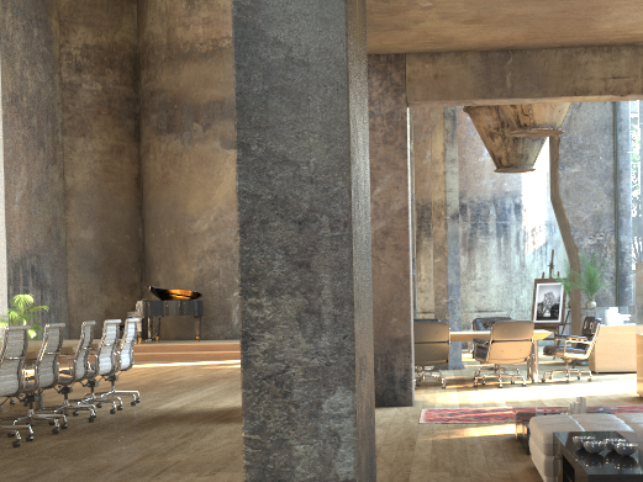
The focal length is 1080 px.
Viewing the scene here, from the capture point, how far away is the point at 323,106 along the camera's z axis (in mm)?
4227

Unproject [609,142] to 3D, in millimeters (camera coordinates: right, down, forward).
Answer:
(4790, -1641, 18005)

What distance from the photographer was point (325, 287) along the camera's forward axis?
419cm

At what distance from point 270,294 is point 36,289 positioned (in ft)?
69.0

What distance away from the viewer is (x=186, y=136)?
26.1m

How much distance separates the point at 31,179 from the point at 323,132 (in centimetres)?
2116

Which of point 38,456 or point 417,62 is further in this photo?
point 417,62

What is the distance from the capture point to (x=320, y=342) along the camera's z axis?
4.18 m

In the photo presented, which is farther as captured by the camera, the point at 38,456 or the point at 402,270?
the point at 402,270

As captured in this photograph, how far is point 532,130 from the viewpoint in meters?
16.1

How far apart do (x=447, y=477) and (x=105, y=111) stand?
21572 millimetres

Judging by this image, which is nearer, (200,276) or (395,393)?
(395,393)

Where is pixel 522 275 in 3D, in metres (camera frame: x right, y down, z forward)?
(4.72, 0.81, 25.24)

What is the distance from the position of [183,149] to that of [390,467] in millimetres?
19468

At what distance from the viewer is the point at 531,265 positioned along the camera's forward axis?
2536 centimetres

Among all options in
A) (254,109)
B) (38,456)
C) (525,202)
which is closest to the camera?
(254,109)

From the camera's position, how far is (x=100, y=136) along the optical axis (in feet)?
88.5

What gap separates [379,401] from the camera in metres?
11.8

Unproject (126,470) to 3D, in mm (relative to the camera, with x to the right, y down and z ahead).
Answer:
(-1383, 1631, 7685)

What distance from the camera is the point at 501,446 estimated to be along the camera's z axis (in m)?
8.31

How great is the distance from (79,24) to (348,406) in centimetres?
2418

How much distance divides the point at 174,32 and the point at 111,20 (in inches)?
77.7

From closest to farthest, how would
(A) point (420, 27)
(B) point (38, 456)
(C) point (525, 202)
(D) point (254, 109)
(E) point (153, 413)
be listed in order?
1. (D) point (254, 109)
2. (B) point (38, 456)
3. (A) point (420, 27)
4. (E) point (153, 413)
5. (C) point (525, 202)
